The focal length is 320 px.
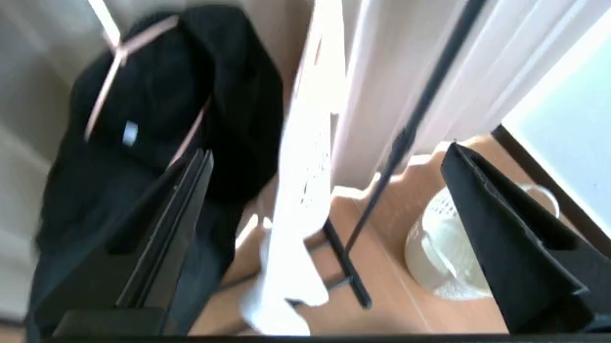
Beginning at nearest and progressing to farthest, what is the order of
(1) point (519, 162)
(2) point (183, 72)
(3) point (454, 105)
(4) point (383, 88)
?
(2) point (183, 72) < (4) point (383, 88) < (3) point (454, 105) < (1) point (519, 162)

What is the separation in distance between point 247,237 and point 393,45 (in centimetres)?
90.6

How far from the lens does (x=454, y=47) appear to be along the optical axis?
38.0cm

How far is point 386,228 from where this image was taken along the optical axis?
1320mm

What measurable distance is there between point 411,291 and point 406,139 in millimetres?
866

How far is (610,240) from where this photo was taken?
49.39 inches

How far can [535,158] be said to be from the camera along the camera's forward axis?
4.599 feet

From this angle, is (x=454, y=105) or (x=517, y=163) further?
(x=517, y=163)

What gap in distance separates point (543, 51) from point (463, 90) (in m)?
0.29

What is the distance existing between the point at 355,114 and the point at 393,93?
11.4cm

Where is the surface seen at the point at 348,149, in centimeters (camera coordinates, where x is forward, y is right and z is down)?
(101.1, 13.6, -7.2)

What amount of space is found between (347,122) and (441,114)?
0.43 m

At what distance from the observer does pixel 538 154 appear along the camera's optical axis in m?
1.38

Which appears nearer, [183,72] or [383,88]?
[183,72]

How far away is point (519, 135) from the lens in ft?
4.69

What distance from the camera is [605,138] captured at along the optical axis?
1128 mm

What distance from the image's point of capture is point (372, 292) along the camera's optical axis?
3.913 feet

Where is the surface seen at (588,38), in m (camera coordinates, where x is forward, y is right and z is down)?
(1.072, 0.958, -0.451)

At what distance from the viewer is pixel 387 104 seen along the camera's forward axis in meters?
0.88

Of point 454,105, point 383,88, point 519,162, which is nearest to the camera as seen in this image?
point 383,88

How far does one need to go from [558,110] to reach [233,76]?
1396 mm

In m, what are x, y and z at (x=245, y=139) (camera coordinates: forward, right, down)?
(0.394, -0.074, -0.040)
